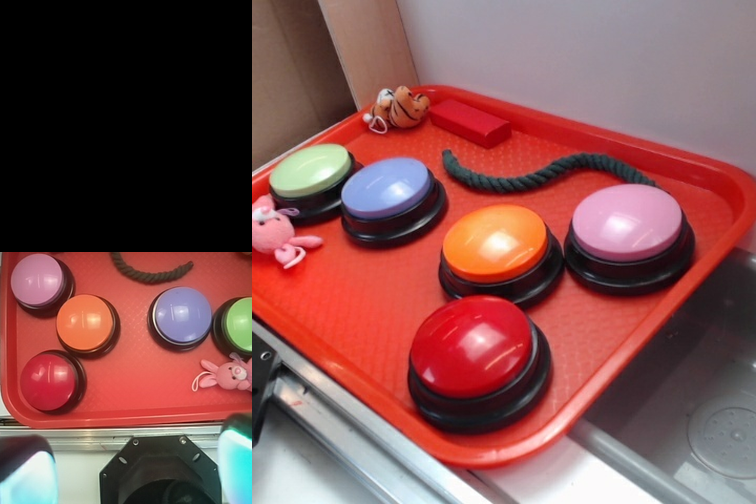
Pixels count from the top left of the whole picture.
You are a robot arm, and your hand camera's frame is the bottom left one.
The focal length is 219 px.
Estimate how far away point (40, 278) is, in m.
0.27
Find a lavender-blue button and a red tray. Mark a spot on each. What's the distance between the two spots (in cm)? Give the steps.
Lavender-blue button: at (183, 314), depth ≈ 27.2 cm
Red tray: at (137, 408), depth ≈ 29.2 cm
Difference across the image ≈ 13.4 cm
Depth difference = 29.2 - 27.2 = 2.0 cm
Total distance = √(difference across the image² + depth difference²) = √(13.4² + 2.0²) = 13.5 cm
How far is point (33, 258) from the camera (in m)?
0.27
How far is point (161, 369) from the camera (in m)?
0.29
